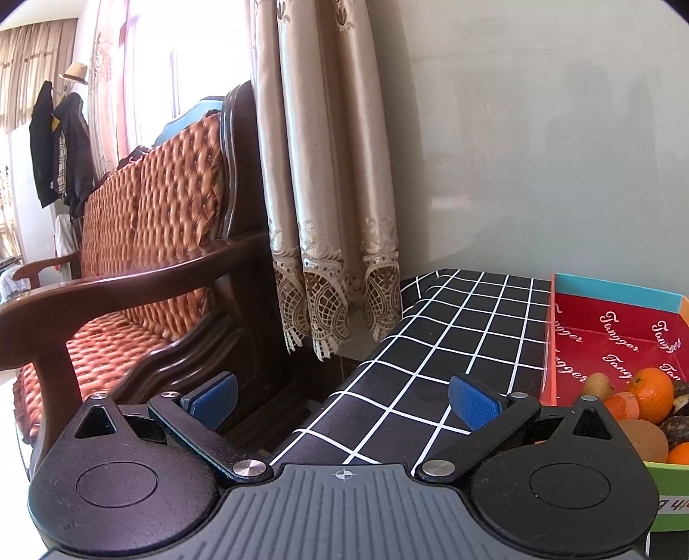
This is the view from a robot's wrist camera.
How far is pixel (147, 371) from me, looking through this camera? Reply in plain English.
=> Roughly 0.468 m from the viewpoint.
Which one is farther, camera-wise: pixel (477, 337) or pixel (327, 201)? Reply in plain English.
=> The farther one is pixel (327, 201).
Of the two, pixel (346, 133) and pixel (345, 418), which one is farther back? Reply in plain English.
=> Pixel (346, 133) is further.
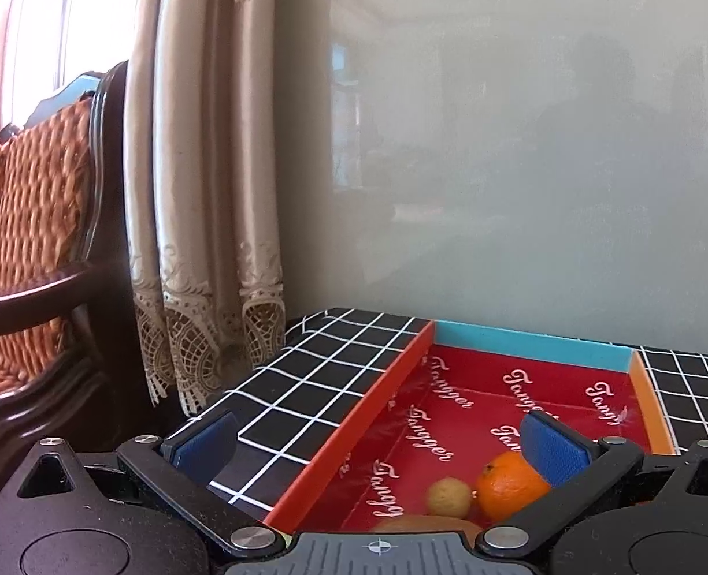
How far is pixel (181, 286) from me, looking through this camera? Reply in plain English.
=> Roughly 0.501 m from the viewpoint.
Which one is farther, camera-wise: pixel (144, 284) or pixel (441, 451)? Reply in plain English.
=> The farther one is pixel (144, 284).
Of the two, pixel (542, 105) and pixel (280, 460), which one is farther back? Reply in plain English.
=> Pixel (542, 105) is further.
